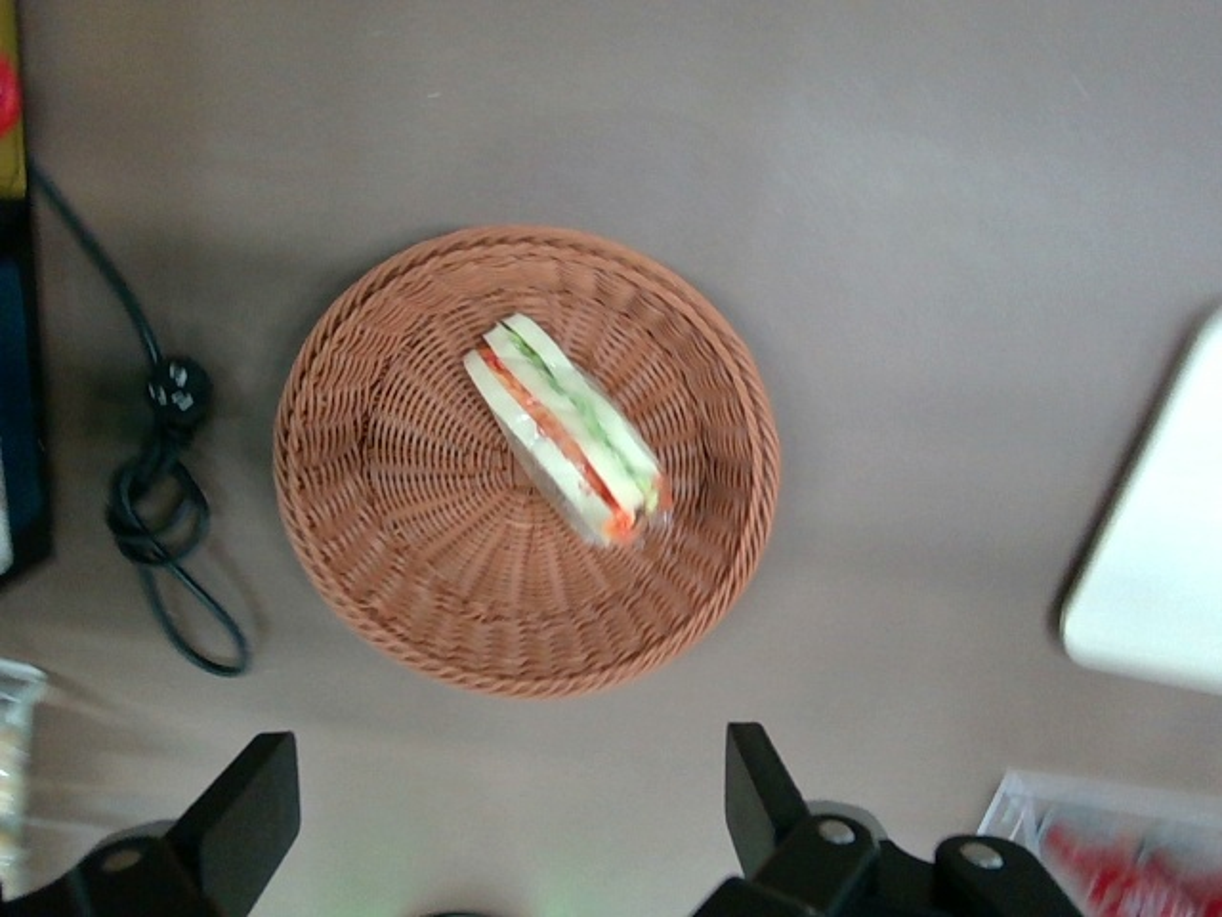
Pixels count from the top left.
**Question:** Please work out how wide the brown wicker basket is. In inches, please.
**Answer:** Around 11.5 inches.

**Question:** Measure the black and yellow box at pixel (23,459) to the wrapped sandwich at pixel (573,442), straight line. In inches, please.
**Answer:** Around 13.3 inches.

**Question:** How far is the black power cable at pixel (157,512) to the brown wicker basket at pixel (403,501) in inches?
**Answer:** Around 6.5 inches.

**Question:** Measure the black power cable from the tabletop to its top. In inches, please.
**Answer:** Around 1.1 inches.

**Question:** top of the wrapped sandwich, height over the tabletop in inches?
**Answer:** Around 4.7 inches.

